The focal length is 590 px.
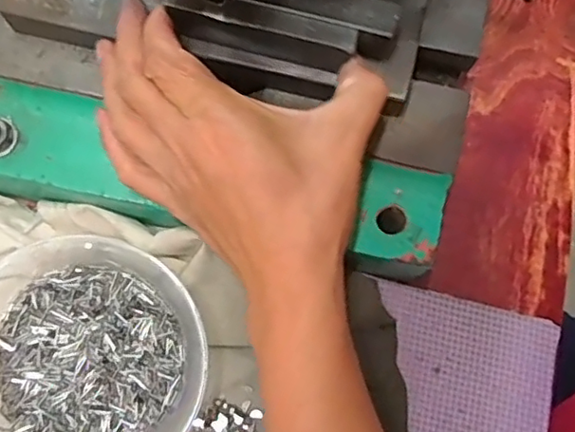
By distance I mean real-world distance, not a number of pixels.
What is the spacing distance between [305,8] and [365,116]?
0.055 metres

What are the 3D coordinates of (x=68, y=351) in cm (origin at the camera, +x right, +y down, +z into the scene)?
(-11.0, 6.8, 29.1)

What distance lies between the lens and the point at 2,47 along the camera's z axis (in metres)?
0.298

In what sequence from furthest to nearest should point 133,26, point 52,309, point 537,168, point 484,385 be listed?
point 537,168, point 484,385, point 52,309, point 133,26

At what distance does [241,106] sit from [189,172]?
0.035 meters

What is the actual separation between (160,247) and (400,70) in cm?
14.8

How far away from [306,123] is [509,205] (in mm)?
177

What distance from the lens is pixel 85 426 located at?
11.31 inches

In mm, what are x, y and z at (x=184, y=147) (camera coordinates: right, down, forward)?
(-42, -28, 242)

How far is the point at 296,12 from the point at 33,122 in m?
0.146

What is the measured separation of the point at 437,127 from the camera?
300mm

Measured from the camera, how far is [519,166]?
1.211 feet

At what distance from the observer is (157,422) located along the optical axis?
0.290 m

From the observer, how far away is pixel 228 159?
0.762 feet

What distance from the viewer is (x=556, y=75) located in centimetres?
38.5

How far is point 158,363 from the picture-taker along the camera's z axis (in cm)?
29.4

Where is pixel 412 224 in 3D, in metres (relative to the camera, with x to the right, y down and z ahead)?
(0.062, 0.005, 0.297)

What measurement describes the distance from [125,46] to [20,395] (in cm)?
17.7

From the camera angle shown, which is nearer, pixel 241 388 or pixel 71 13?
pixel 71 13

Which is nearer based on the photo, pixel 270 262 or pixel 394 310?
pixel 270 262

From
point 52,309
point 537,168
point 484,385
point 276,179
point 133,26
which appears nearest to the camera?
point 276,179

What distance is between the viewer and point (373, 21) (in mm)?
259
